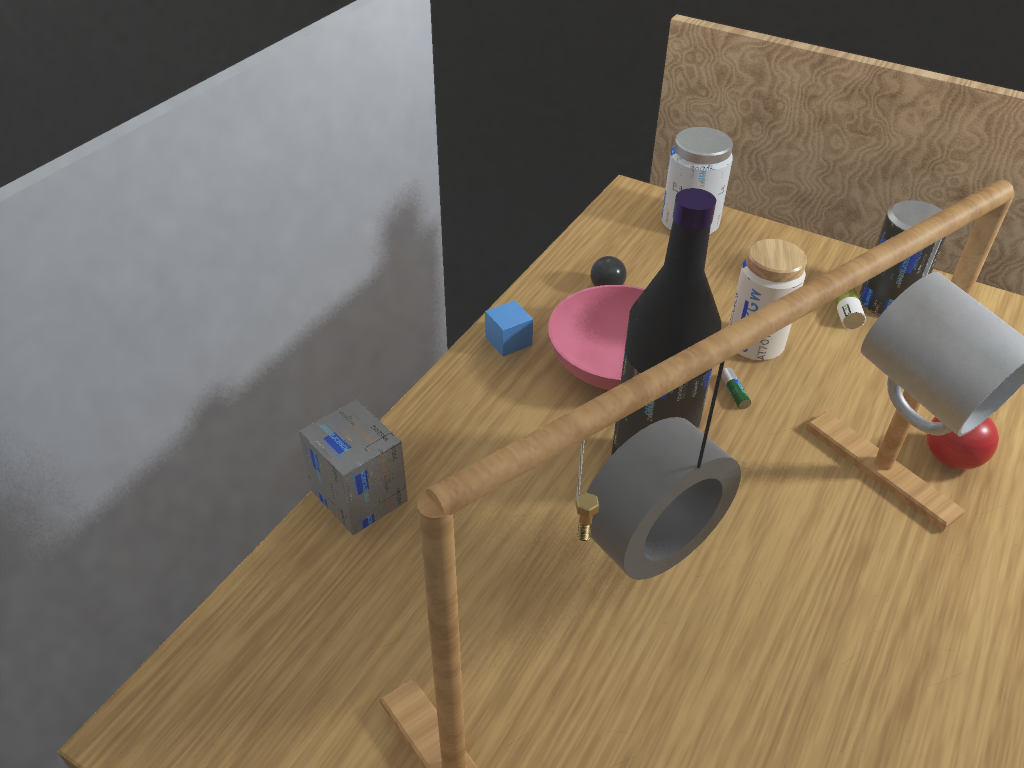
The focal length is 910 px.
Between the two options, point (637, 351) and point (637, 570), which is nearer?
point (637, 570)

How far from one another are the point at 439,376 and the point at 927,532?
1.637ft

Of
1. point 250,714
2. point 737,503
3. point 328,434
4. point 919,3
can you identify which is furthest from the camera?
point 919,3

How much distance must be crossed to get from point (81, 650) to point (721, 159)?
39.04 inches

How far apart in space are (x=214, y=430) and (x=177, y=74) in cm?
236.9

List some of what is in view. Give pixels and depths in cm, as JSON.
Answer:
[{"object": "bolt", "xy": [586, 512], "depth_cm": 53.1}, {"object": "jar", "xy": [765, 285], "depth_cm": 92.6}]

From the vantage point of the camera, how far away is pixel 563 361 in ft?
3.06

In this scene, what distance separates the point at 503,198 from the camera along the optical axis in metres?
2.59

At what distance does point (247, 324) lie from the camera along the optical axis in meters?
1.19

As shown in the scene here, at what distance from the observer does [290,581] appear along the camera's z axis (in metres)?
0.78

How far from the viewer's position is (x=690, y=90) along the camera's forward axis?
4.333ft

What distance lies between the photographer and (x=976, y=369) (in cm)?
63.1

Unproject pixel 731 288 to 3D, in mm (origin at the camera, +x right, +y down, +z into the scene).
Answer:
(263, -114, 1092)

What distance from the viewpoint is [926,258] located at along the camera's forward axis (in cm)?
99.2

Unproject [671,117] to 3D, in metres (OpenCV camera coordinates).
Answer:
(0.238, -0.398, 1.362)

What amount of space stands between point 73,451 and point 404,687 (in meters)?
0.53

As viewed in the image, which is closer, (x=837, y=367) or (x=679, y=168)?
(x=837, y=367)

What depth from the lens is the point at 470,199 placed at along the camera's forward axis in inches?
101.85
